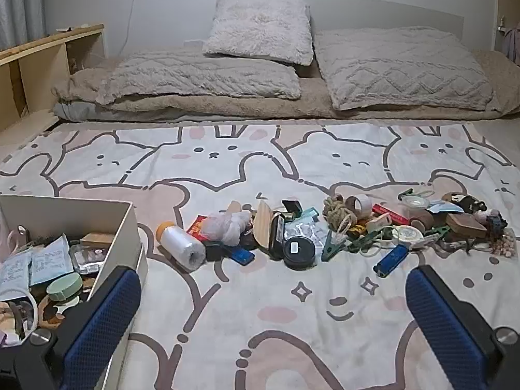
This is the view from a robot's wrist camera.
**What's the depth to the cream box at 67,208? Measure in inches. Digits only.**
15.4

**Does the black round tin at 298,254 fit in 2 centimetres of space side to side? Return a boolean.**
false

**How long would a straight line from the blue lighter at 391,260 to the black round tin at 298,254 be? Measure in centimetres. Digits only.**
14.1

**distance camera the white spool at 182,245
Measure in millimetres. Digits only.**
438

